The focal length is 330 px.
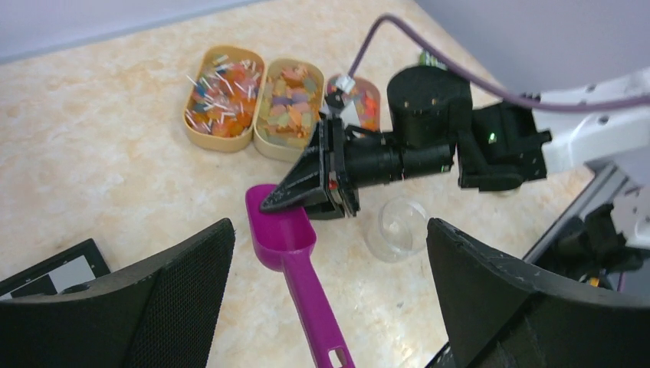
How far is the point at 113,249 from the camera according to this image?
1.350ft

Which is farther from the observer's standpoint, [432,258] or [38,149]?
[38,149]

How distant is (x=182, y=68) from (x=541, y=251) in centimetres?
69.2

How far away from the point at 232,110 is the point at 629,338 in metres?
0.514

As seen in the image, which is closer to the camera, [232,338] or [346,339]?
[232,338]

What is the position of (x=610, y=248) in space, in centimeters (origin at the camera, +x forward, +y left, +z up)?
(44.8, -38.4, -8.8)

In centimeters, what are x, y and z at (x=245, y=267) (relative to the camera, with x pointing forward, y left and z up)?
(44.1, 11.3, -11.1)

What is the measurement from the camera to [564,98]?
0.294 metres

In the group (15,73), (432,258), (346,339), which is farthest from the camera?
(15,73)

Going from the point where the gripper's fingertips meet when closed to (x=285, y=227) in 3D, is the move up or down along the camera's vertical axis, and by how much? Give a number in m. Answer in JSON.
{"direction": "down", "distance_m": 0.026}

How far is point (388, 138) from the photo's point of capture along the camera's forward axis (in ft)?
1.136

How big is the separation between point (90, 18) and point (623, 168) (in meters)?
1.078

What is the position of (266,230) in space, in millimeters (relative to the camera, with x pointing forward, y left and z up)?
(338, 65, -47)

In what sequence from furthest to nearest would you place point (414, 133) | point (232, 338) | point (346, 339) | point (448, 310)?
point (346, 339) → point (232, 338) → point (414, 133) → point (448, 310)

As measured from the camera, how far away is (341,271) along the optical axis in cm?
47.0

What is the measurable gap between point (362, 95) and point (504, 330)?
554 mm

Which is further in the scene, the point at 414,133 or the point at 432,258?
the point at 414,133

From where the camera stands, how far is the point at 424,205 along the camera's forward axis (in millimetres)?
556

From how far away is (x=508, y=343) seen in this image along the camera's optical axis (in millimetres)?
80

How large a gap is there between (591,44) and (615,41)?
0.119ft

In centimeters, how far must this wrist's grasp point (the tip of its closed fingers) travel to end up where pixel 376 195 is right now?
40.0

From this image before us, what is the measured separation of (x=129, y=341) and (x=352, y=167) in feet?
0.950

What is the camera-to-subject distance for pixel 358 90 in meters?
0.602

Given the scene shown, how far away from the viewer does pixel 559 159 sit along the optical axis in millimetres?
295

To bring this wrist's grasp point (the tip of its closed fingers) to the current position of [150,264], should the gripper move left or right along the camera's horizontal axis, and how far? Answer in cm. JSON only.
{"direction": "left", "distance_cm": 5.1}

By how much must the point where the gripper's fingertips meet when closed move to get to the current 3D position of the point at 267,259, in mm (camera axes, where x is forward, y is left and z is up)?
(148, 57, -48)

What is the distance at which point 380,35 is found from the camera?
0.742 m
